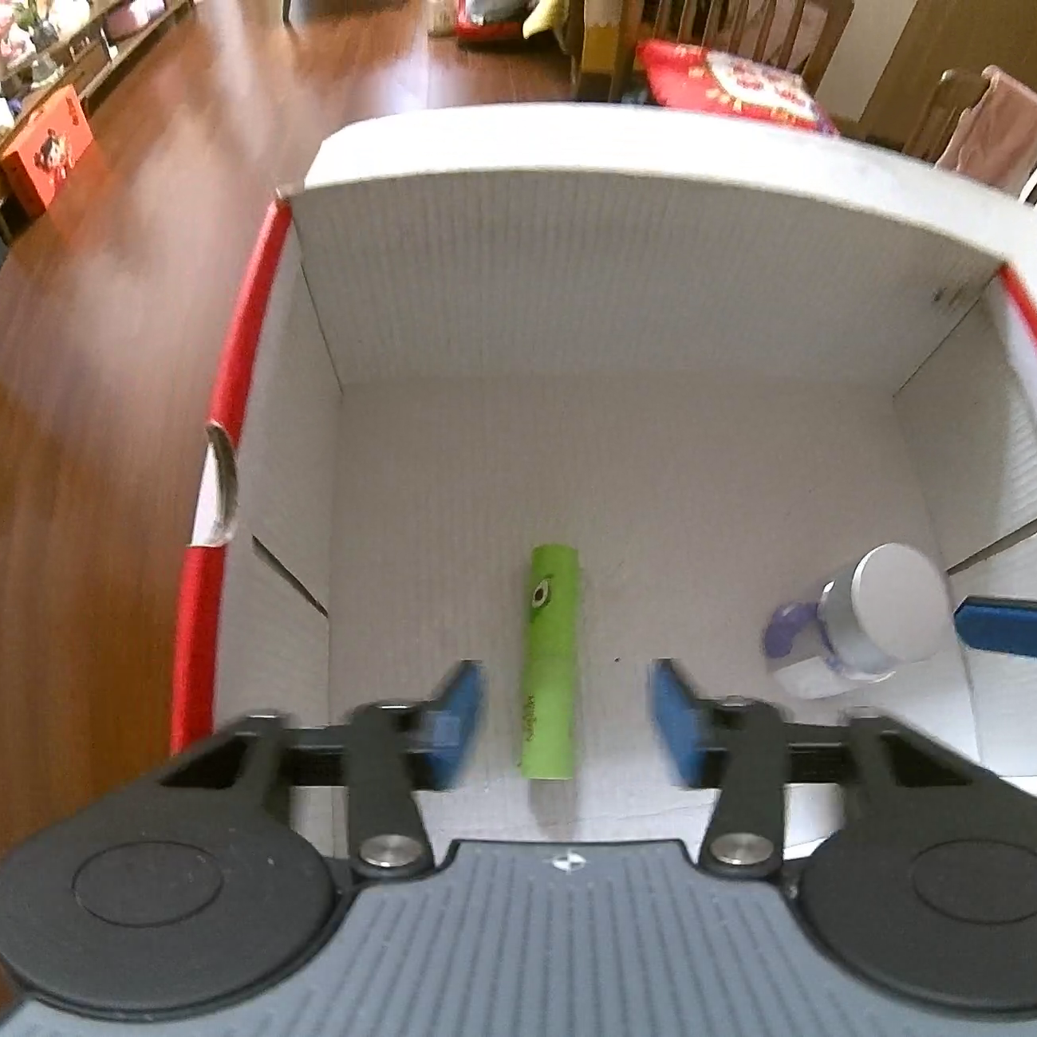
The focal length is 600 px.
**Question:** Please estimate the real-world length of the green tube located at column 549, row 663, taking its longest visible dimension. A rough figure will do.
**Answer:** 8 centimeters.

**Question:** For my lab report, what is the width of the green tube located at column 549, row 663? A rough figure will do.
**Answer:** 2 centimeters.

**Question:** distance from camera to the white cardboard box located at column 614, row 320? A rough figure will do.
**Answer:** 22 centimeters.

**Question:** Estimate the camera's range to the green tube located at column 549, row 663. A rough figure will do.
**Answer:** 19 centimeters.

